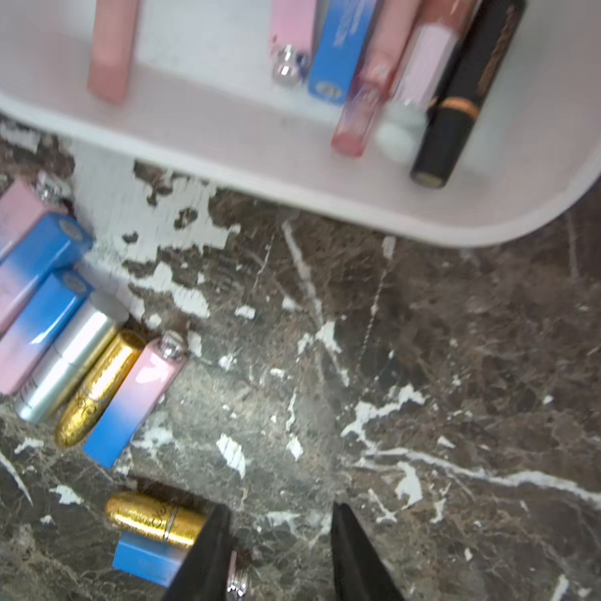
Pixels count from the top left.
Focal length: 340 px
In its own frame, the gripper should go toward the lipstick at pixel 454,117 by 7.9 centimeters to the right and 8.9 centimeters up.
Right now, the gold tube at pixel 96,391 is 13.4 centimeters from the gripper tips.
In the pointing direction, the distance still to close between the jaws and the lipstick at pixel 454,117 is 11.1 centimeters.
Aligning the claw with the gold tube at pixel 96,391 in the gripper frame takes 10.1 centimeters to the left and 3.6 centimeters down.
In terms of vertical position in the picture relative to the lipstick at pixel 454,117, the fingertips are further down.
